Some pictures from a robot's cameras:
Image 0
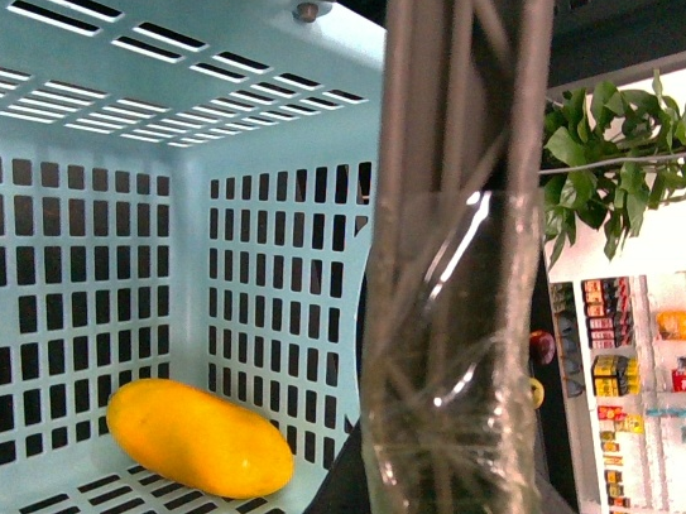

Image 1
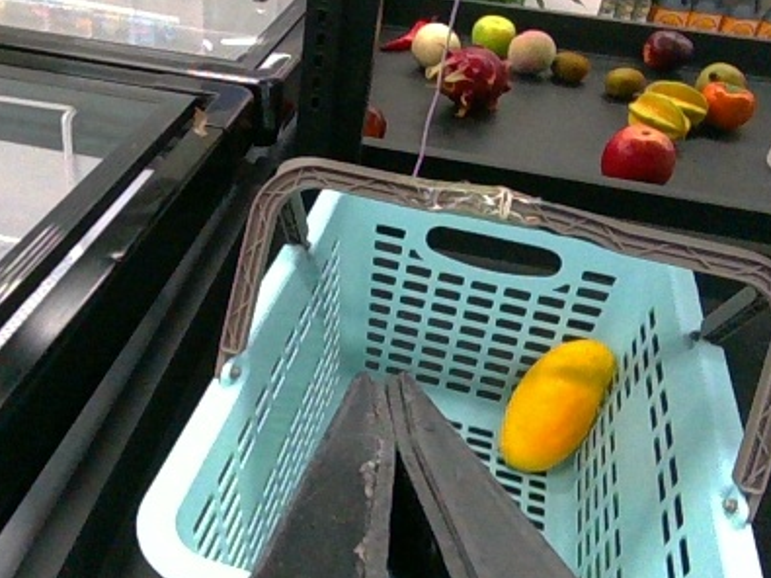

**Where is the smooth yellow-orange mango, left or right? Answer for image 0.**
Left

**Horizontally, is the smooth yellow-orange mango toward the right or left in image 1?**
Right

